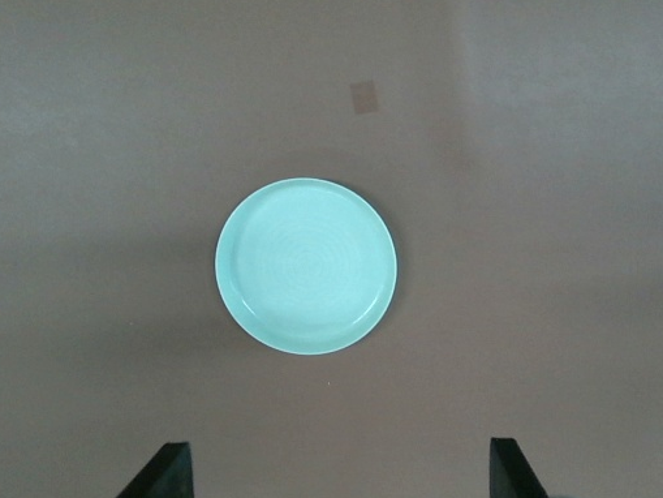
gripper to the green plate at (306, 265): go left or go right?

Left

Robot self-check: advance 48 centimeters in gripper direction; still short of the green plate at (306, 265)? (Y/N)

N

